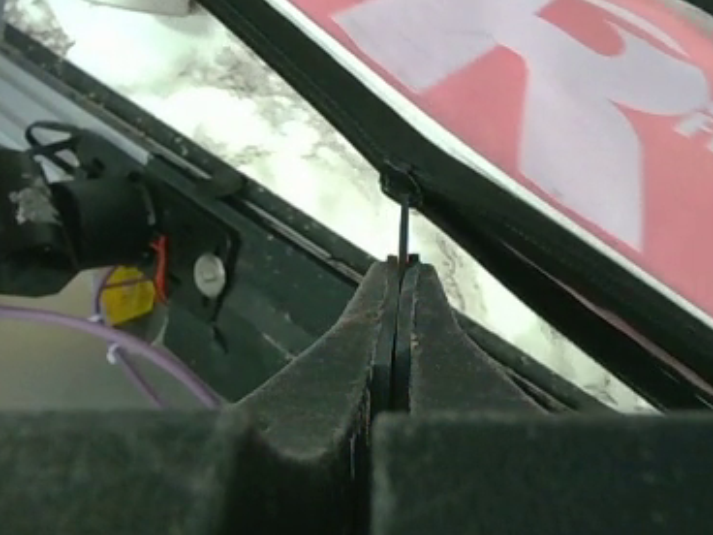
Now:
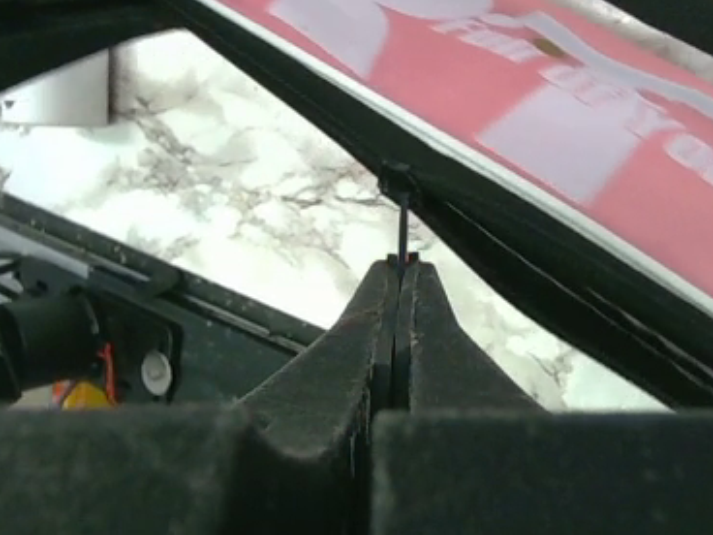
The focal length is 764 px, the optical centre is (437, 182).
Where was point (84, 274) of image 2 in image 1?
[143, 160]
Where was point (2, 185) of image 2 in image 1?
[65, 52]
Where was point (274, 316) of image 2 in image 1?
[337, 242]
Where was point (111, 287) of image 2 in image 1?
[171, 180]
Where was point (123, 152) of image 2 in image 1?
[199, 45]
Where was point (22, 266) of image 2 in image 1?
[80, 142]
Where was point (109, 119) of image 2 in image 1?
[188, 9]
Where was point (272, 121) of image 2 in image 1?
hidden
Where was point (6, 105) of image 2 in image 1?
out of view
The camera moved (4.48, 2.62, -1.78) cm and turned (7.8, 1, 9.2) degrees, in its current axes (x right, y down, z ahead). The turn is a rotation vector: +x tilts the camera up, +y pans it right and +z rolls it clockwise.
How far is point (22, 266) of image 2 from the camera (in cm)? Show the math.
Same point in image 1: (80, 142)
Lens distortion: small
With the camera's turn undone = (80, 142) rotated by (-7.8, -1, -9.2) degrees = (68, 306)
Parallax in x = 68 - 22 = 46 px
Pixels from centre = 68 - 437 = -369 px
Depth = (focal length * move right - pixels from centre * move ahead) / parallax = (764 * 4.48 - (-369) * (-1.78)) / 46 = (3422.72 - 656.82) / 46 = 2765.9 / 46 = 60.1 cm
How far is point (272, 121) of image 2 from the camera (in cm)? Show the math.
Same point in image 1: hidden, so can't triangulate
Depth by eye: about 44.7 cm
